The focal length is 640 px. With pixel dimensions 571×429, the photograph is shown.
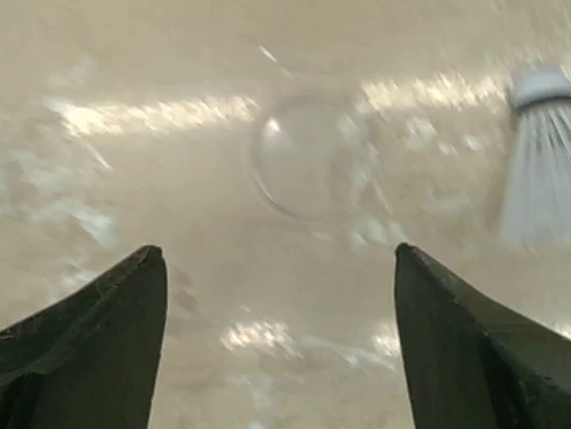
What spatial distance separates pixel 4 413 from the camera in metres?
0.065

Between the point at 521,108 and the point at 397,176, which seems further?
the point at 397,176

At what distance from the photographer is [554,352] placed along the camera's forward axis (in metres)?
0.085

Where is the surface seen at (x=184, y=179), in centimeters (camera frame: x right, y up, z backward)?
(-5.5, 1.9, -34.8)

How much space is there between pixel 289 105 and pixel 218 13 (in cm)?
6.4

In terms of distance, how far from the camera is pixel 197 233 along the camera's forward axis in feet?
1.142

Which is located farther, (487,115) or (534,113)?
(487,115)

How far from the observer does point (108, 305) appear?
10.4 centimetres

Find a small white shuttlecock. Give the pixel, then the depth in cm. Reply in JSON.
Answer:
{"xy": [557, 166], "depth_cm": 27.4}

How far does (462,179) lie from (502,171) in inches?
0.76

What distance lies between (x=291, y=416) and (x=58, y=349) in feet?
0.899

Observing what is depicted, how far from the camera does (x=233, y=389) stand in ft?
1.150

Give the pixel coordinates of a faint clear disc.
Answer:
[312, 155]

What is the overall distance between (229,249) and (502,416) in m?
0.274

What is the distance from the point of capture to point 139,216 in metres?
0.357

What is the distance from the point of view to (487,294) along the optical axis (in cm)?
31.2

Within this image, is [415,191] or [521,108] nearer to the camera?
[521,108]

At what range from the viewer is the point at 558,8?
29.2cm

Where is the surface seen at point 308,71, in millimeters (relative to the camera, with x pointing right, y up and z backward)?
(12, 74, -325)
